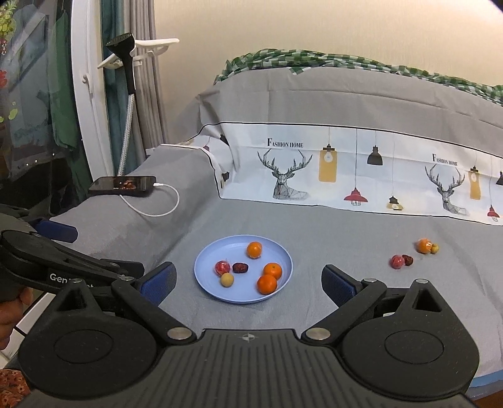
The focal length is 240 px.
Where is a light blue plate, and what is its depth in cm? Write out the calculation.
Location: (207, 264)
Edges: (193, 269), (293, 269)
Apparent size = 293 − 193 = 100 px
True size ≈ 20.4 cm
Distance from the camera = focal length × true size / apparent size = 240 × 20.4 / 100 = 49.0 cm
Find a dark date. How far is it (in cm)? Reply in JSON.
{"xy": [240, 268], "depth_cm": 47.1}
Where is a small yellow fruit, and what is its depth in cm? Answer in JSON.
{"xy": [227, 280], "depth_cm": 44.0}
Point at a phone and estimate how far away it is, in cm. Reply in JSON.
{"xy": [122, 185], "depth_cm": 47.7}
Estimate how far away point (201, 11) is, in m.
0.82
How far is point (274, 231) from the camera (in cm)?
61.1
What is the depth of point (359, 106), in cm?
69.7
